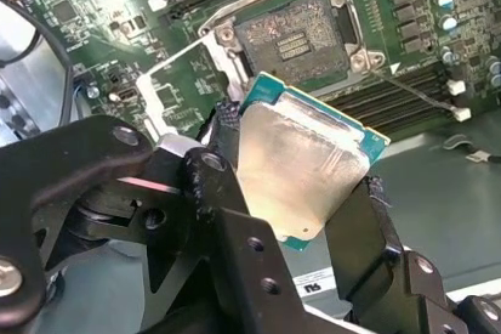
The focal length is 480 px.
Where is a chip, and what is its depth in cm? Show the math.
Position in the image: (291, 43)
Edges: (250, 62), (339, 32)
Apparent size = sqrt((339 - 250)^2 + (62 - 32)^2) = 94 px
True size ≈ 5.7 cm
Distance from the camera = focal length * true size / apparent size = 480 * 5.7 / 94 = 29.1 cm
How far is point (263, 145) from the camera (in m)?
0.141
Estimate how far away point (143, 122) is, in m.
0.332
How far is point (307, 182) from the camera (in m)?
0.149
